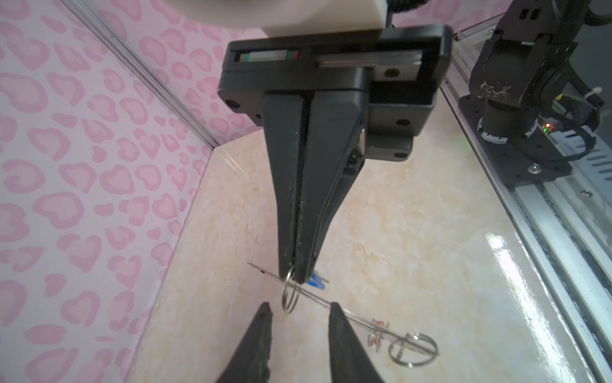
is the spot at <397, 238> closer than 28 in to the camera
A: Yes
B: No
A
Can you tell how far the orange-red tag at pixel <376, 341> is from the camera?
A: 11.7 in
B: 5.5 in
A
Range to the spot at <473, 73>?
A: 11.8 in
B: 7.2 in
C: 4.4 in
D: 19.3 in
A
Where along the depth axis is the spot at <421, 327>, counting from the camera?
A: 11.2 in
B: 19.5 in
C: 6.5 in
A
